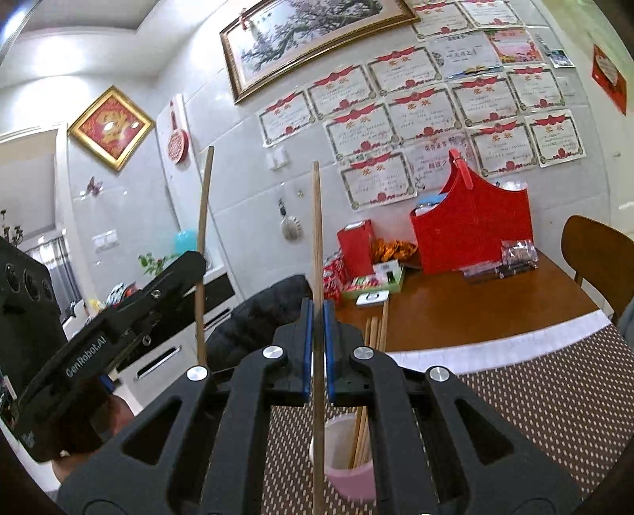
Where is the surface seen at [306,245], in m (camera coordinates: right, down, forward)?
(-0.055, -0.005, 1.134)

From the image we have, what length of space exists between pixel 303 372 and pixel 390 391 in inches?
1.16

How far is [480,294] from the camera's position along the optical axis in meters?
0.522

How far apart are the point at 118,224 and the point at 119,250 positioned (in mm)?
160

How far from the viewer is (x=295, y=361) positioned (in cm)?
7.9

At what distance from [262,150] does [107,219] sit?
1.003 meters

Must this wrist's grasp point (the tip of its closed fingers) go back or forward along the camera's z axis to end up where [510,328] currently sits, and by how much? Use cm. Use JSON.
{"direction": "forward", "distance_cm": 23.3}

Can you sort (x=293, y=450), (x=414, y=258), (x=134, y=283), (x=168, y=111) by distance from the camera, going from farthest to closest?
1. (x=168, y=111)
2. (x=134, y=283)
3. (x=414, y=258)
4. (x=293, y=450)

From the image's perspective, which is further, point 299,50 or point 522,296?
point 299,50

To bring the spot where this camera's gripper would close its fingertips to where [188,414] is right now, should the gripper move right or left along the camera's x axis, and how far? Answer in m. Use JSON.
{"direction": "left", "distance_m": 0.037}

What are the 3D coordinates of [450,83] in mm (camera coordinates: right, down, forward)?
(484, -596, 650)

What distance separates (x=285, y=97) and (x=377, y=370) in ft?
3.760

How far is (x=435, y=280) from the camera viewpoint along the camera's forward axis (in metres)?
0.696

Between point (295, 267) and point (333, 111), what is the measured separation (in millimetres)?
741

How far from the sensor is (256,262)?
1308 millimetres

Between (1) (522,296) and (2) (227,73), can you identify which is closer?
(1) (522,296)

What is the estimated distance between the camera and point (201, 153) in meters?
1.265

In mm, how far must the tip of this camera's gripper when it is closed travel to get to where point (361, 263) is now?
763

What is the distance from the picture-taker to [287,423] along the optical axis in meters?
0.349

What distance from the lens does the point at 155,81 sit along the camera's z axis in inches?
52.52

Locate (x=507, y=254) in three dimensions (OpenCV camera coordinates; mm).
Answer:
(560, 24, 566)

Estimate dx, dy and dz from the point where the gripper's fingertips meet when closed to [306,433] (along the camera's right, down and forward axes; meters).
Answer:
(-0.021, 0.270, 0.189)

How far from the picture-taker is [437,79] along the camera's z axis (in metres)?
0.666

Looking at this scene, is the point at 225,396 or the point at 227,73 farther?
the point at 227,73

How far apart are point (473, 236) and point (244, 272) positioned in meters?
1.172

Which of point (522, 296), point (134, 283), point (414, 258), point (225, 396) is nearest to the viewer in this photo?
point (225, 396)

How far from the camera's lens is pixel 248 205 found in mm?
1220
